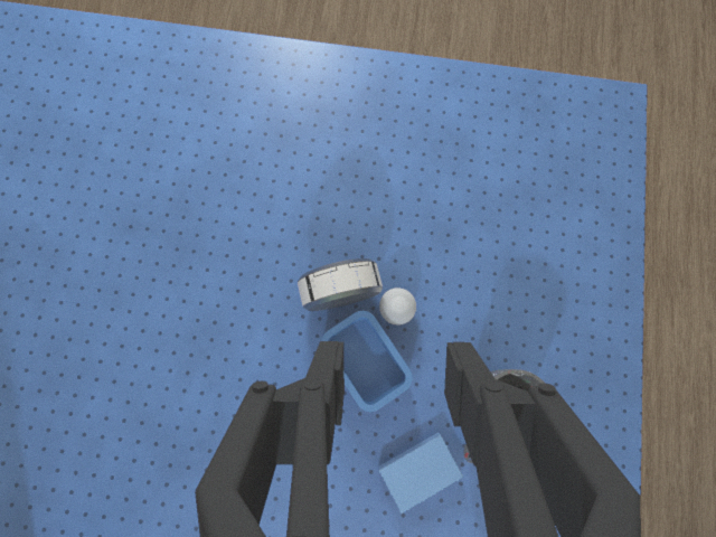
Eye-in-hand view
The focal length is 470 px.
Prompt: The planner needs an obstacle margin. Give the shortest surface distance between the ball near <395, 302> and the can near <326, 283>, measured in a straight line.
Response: approx. 0.7 cm

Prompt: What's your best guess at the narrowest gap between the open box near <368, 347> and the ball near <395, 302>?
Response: approx. 0.9 cm

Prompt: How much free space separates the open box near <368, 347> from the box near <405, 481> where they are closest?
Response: approx. 5.6 cm

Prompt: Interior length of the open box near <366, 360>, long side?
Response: approx. 8.0 cm

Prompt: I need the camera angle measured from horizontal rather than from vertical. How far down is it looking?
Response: approx. 79 deg

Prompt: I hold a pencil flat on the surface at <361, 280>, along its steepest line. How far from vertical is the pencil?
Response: approx. 60 deg

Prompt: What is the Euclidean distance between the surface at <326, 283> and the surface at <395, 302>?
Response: approx. 8.4 cm

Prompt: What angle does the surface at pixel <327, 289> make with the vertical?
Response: approx. 71 deg

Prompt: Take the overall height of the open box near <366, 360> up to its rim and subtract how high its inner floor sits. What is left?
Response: approx. 3.4 cm

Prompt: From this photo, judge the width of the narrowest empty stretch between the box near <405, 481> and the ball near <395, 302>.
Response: approx. 12.1 cm

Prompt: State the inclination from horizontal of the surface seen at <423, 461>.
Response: approx. 0 deg

